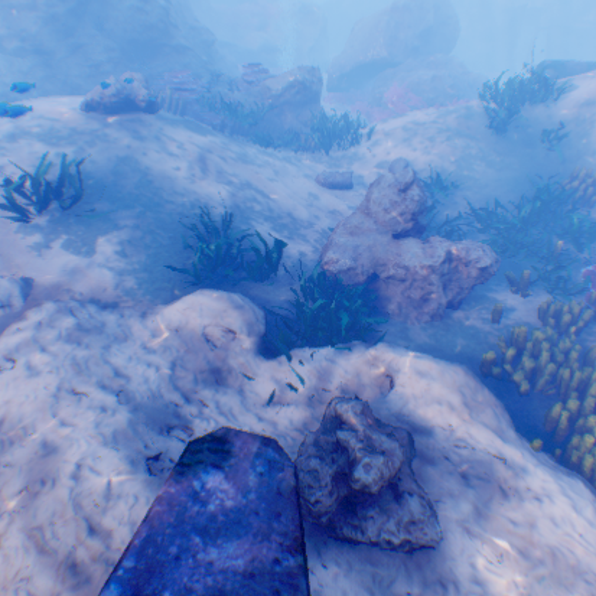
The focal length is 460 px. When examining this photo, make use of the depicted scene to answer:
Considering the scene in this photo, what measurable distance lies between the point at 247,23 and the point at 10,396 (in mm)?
30771

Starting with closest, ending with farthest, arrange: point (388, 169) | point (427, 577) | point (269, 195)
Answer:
point (427, 577), point (269, 195), point (388, 169)

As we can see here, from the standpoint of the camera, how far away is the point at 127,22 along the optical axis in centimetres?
1653

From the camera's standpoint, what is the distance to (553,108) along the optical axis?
45.9 feet

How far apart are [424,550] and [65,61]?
18680 mm

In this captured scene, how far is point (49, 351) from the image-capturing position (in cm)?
658

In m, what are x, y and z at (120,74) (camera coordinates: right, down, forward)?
(-6.57, -8.40, 16.93)

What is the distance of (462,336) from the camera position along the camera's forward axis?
329 inches

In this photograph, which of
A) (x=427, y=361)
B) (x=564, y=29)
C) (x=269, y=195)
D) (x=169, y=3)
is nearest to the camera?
(x=427, y=361)

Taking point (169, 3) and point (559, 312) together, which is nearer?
point (559, 312)

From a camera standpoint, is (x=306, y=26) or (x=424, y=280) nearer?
(x=424, y=280)

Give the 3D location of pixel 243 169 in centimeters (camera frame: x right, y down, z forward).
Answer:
(-139, -337, 1179)

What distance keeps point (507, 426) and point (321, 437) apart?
8.21ft

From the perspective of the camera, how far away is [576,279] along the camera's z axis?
10.0 meters

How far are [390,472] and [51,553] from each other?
3.18m

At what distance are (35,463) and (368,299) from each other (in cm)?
566

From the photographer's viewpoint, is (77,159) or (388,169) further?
(388,169)

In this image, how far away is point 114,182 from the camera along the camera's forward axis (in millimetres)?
9649

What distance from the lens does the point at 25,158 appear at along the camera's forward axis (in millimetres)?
9766

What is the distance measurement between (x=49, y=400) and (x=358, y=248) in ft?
18.4

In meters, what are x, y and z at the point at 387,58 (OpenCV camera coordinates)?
(4.62, -12.33, 22.35)

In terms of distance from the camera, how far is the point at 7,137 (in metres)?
10.6

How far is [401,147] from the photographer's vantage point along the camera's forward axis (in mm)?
14218
